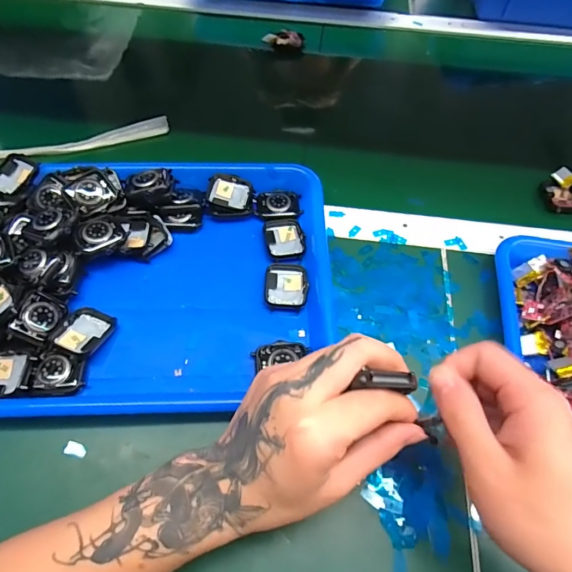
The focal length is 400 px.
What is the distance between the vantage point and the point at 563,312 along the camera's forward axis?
1.096ft

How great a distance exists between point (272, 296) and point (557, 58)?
2.291 feet

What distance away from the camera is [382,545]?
27.4 cm

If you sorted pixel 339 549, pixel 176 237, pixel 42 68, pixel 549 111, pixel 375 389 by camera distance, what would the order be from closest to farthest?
pixel 375 389 → pixel 339 549 → pixel 176 237 → pixel 42 68 → pixel 549 111

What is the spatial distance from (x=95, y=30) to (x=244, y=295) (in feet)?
2.143

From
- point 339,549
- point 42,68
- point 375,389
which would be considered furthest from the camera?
point 42,68

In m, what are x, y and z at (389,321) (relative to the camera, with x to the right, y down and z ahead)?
(0.092, 0.031, 0.358)

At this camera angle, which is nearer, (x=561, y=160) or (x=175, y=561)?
(x=175, y=561)

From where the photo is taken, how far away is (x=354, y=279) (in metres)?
0.379

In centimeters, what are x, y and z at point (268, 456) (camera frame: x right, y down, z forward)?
(-0.9, 8.6, 20.3)

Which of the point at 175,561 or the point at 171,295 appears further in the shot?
the point at 171,295

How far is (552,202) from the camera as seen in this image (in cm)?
43.7

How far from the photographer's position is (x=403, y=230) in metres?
0.412

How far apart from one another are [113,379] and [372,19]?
0.648 metres

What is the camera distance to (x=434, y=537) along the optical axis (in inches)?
10.89

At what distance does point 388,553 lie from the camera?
272mm

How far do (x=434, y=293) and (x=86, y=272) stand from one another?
12.45 inches

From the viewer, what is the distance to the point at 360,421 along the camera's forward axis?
19.9 centimetres

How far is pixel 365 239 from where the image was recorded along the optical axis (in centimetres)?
40.5

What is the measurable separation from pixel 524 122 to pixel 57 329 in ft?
4.083

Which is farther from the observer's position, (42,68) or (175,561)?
(42,68)

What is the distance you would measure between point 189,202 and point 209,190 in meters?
0.023

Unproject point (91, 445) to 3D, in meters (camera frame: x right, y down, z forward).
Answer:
(-0.148, 0.121, 0.306)
